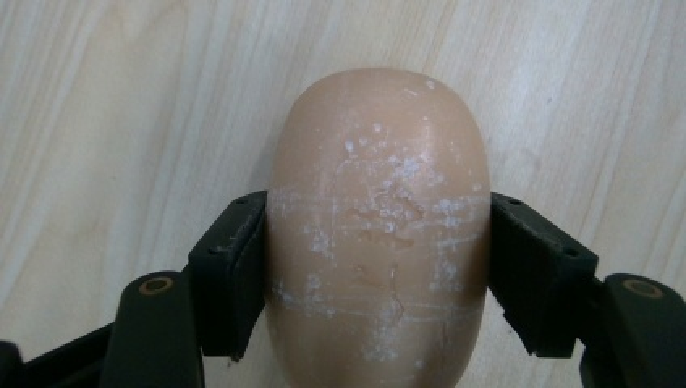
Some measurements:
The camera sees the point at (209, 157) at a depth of 119mm.
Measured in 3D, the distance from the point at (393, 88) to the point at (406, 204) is 27mm.
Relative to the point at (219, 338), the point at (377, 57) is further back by 46mm.
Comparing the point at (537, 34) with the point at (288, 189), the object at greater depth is the point at (537, 34).
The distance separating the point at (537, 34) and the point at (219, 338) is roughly 130mm.
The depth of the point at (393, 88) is 80mm.
